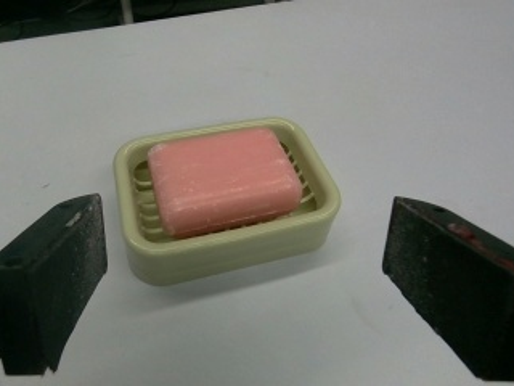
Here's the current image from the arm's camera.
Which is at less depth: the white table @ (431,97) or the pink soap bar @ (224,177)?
The pink soap bar, it seems.
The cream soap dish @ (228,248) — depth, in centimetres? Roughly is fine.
That's 18cm.
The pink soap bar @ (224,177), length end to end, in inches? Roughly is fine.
Maybe 3in.
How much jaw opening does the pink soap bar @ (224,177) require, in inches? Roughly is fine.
2in
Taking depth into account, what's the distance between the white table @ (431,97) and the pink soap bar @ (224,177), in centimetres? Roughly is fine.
About 24cm.
